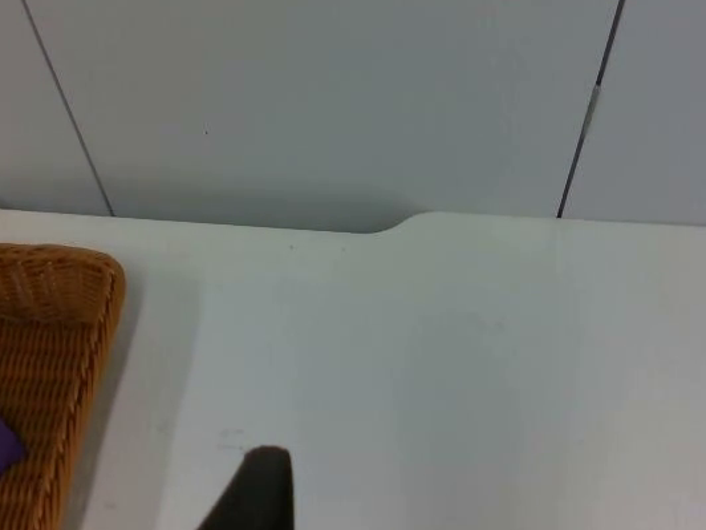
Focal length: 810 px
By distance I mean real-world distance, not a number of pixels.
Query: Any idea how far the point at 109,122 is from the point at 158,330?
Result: Around 6.8 inches.
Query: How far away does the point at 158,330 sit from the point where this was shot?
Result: Around 25.1 inches.
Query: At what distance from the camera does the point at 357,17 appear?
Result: Around 21.5 inches.
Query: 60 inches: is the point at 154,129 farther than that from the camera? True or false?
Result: False.
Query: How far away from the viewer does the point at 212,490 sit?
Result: Around 21.8 inches.
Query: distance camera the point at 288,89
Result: Around 23.9 inches.
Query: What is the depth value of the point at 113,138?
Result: Around 26.5 inches.
